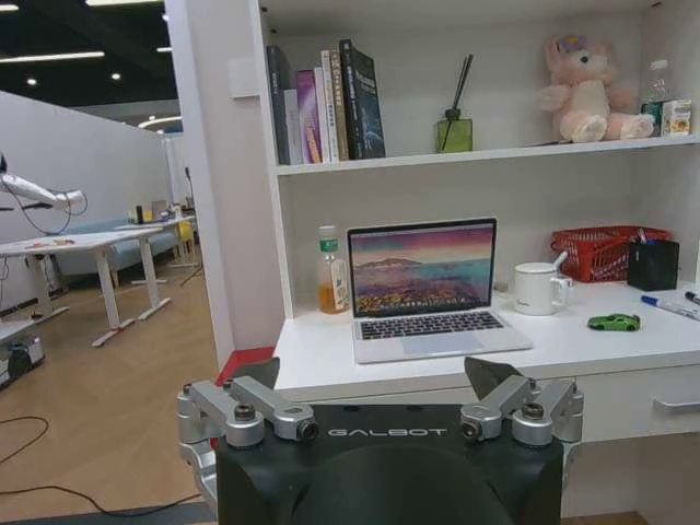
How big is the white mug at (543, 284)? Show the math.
Actual size ≈ 10.9 cm
Edges: (543, 263), (543, 315)
Size in pixels = 315 - 263 = 52 px
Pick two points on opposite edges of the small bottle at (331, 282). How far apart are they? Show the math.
Actual size ≈ 20.5 cm
Edges: (328, 225), (334, 313)
Size in pixels = √((334 - 328)² + (313 - 225)²) = 88 px
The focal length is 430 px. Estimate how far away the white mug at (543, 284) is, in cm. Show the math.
Distance = focal length · actual size / size in pixels = 430 · 10.9 / 52 = 90.1 cm
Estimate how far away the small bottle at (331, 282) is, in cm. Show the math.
Distance = focal length · actual size / size in pixels = 430 · 20.5 / 88 = 100.2 cm
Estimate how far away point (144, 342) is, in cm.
311.2
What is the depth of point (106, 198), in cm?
525.1
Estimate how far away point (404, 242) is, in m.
0.86
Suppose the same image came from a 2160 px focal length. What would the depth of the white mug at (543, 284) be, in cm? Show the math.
Distance = focal length · actual size / size in pixels = 2160 · 10.9 / 52 = 452.8 cm
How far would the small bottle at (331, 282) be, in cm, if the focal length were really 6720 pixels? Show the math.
Distance = focal length · actual size / size in pixels = 6720 · 20.5 / 88 = 1565.5 cm
